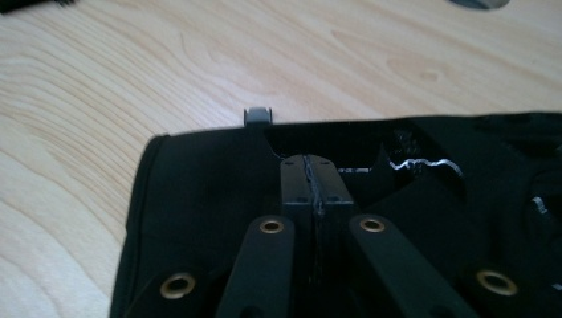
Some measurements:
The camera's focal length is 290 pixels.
the point at (76, 260) camera depth (centimetres): 11.2
camera proximity the point at (500, 28) vs the point at (382, 243): point at (382, 243)
the point at (101, 239) z-depth (centimetres): 11.6
the point at (440, 32) camera range (centimetres): 18.4
estimated 3D distance, the point at (382, 243) to the point at (76, 260) (centimetres): 11.5
depth reading for the point at (20, 100) (centimetres): 15.5
